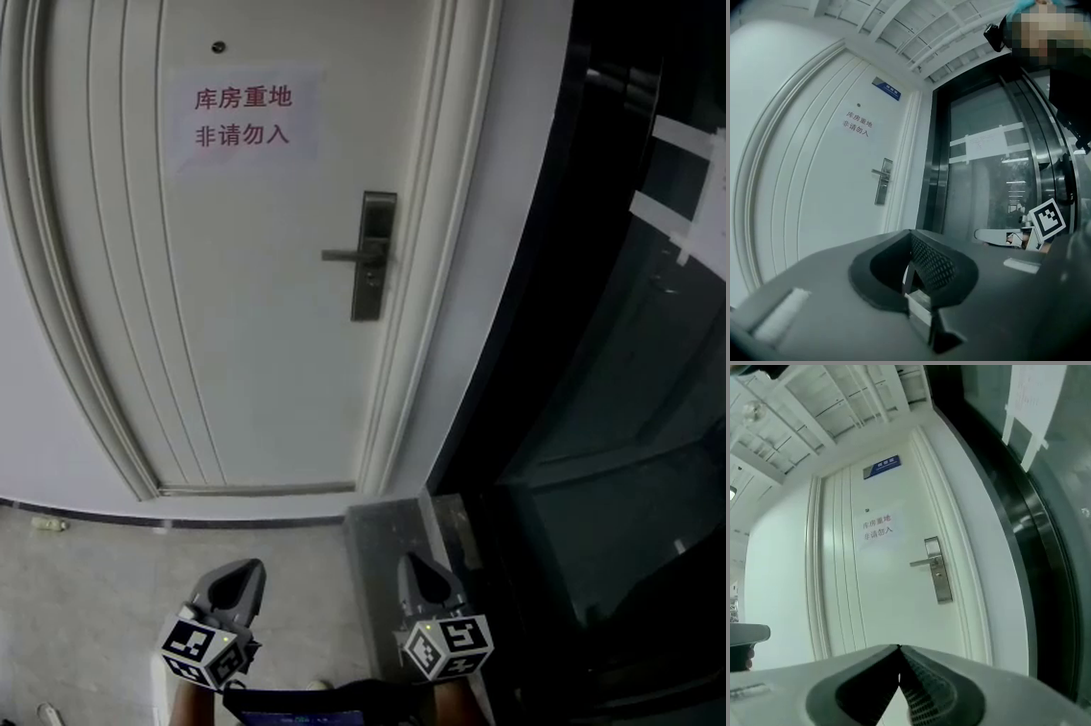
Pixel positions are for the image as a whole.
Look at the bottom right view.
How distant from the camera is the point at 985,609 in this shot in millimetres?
552

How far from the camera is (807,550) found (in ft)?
2.98

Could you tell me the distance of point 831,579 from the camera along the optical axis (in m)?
0.86

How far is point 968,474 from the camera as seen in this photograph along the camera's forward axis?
783 mm

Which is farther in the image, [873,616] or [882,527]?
[882,527]

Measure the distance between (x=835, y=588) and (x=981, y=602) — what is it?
840 mm

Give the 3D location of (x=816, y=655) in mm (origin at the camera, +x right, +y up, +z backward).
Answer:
(-626, -713, -669)

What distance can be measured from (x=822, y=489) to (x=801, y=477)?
0.48m

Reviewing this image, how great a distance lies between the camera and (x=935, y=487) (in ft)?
2.62

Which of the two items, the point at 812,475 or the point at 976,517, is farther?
the point at 812,475

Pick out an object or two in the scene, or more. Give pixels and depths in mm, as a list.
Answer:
- lock (938, 572): 694 mm

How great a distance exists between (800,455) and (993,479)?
199.9cm

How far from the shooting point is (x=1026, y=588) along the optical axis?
19.85 inches

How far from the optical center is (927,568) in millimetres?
723

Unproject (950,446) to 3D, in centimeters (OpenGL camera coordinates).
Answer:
(26.8, 66.6, -88.1)

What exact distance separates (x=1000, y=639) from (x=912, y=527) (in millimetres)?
705

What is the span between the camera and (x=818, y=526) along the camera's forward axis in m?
0.99

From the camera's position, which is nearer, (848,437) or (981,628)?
(981,628)
